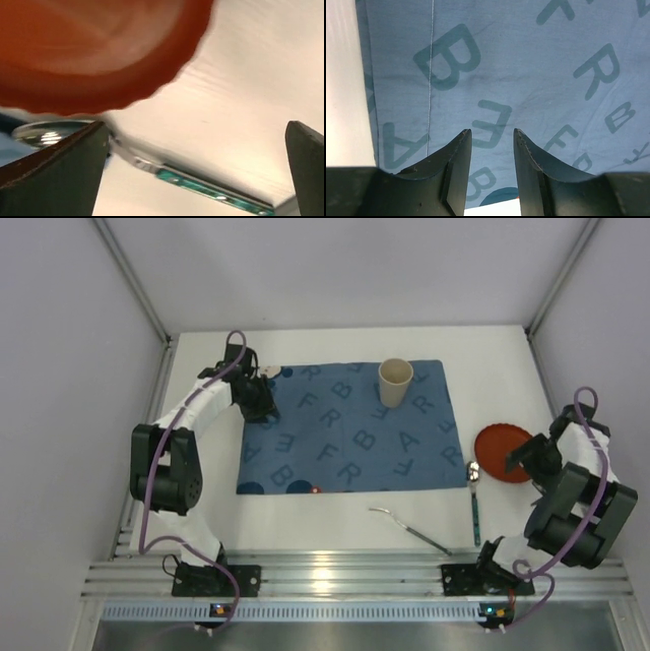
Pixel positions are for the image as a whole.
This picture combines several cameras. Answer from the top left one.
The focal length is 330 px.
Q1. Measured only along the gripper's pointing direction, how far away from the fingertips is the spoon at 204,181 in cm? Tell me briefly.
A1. The spoon at 204,181: 2.5 centimetres.

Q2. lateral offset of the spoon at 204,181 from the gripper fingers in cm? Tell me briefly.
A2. I'd say 0.4 centimetres to the right.

